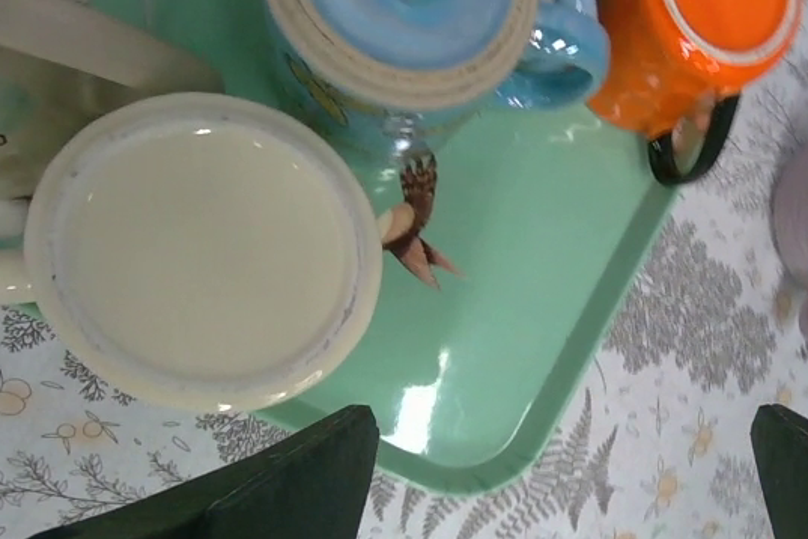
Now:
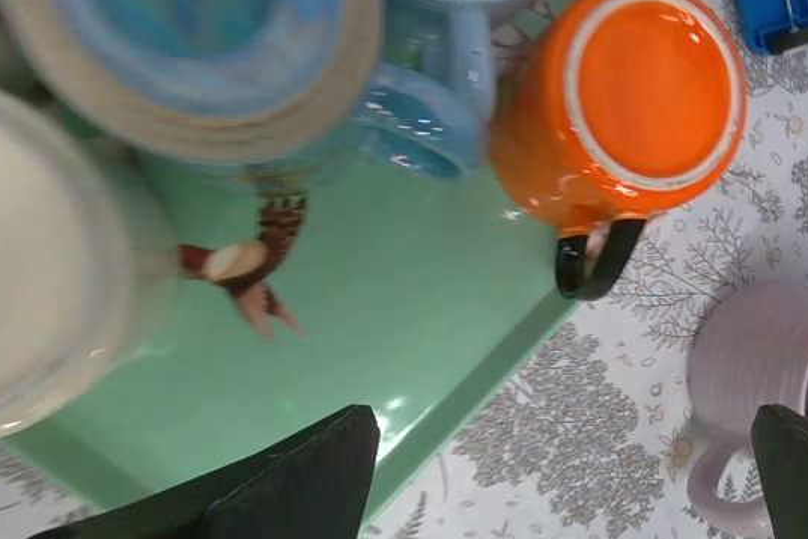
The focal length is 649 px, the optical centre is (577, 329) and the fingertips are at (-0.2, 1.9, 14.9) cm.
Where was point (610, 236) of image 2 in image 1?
[711, 116]
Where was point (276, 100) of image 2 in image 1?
[480, 45]
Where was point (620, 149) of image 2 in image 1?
[709, 31]
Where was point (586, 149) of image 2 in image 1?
[684, 35]
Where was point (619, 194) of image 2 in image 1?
[715, 74]
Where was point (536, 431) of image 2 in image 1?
[663, 315]
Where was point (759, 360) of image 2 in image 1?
out of view
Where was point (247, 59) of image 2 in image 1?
[452, 16]
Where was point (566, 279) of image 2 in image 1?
[665, 173]
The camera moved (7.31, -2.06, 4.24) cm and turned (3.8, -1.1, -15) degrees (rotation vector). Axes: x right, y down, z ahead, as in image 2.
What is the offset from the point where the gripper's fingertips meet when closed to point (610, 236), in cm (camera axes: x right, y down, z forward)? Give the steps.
In image 1: (711, 116)
Lens distortion: small
Corrected for the turn = (711, 116) rotated by (-3.8, 1.1, 15) degrees = (766, 204)
Disparity in x = 766 - 610 = 156 px
Pixels from centre = 766 - 577 = 189 px
Depth = (focal length · move right - pixels from centre · move ahead) / disparity = (649 · 7.31 - 189 · 4.24) / 156 = (4744.19 - 801.36) / 156 = 3942.83 / 156 = 25.3 cm
Right of the camera = (x - centre x) · depth / focal length = (610 - 577) · 25.3 / 649 = 1.3 cm
Down from the camera = (y - centre y) · depth / focal length = (236 - 329) · 25.3 / 649 = -3.6 cm
Offset = (right, down, depth) - fingertips = (1.3, -3.6, 25.3) - (-0.2, 1.9, 14.9) = (1.5, -5.5, 10.4) cm
Between the fingers? no
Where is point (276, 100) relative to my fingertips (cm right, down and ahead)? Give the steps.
In image 1: (480, 45)
Lens distortion: small
Corrected for the turn = (480, 45) rotated by (-3.8, 1.1, 15) degrees = (564, 82)
Disparity in x = 564 - 276 = 288 px
Pixels from centre = 564 - 577 = -13 px
Depth = (focal length · move right - pixels from centre · move ahead) / disparity = (649 · 7.31 - (-13) · 4.24) / 288 = (4744.19 - (-55.12)) / 288 = 4799.31 / 288 = 16.7 cm
Right of the camera = (x - centre x) · depth / focal length = (276 - 577) · 16.7 / 649 = -7.7 cm
Down from the camera = (y - centre y) · depth / focal length = (100 - 329) · 16.7 / 649 = -5.9 cm
Offset = (right, down, depth) - fingertips = (-7.7, -5.9, 16.7) - (-0.2, 1.9, 14.9) = (-7.5, -7.8, 1.8) cm
Between the fingers? no
